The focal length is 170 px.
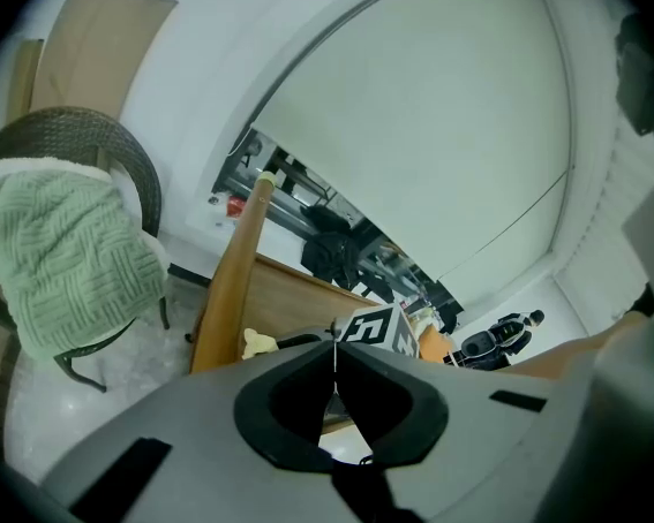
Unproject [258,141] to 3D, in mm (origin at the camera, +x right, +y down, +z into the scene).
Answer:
(-555, -974, 1193)

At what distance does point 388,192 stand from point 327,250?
425mm

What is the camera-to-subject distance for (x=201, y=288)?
80.0 centimetres

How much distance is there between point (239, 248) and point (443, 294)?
2511mm

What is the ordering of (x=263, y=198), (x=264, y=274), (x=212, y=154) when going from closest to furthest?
(x=263, y=198) → (x=264, y=274) → (x=212, y=154)

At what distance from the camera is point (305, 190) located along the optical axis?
1.663m

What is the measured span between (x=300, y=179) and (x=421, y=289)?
2081mm

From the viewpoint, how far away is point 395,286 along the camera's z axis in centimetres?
165.6

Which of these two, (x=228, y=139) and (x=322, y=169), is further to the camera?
(x=322, y=169)

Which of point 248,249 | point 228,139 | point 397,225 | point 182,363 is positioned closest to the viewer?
point 248,249

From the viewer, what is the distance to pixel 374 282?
1.263 metres

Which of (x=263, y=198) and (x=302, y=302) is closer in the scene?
(x=263, y=198)

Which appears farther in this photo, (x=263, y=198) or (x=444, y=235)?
(x=444, y=235)

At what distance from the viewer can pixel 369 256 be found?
160.8cm

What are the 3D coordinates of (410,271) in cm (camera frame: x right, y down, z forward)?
(105.5, 12.7, 208.8)

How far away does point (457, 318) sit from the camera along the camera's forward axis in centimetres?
246.0

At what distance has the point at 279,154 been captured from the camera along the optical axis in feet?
4.567

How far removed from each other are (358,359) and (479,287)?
2.532 metres

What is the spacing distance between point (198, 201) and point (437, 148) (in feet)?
3.449

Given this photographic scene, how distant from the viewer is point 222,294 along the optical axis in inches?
4.38

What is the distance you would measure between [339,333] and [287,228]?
2.802ft

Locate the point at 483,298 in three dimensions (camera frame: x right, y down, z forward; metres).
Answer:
(2.409, 0.590, 2.109)

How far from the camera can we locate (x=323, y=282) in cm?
41.3
